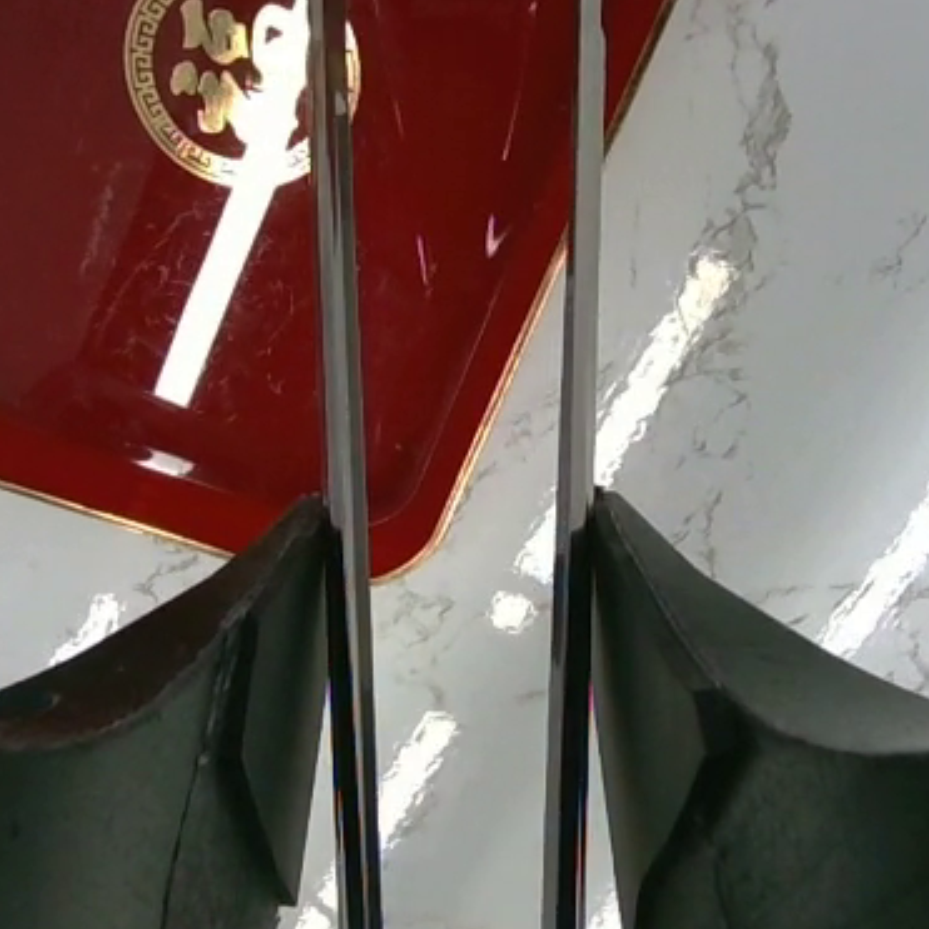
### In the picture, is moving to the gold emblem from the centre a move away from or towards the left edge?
Towards

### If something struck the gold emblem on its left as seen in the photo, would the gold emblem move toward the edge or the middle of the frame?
The middle

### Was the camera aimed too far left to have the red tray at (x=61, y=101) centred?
No

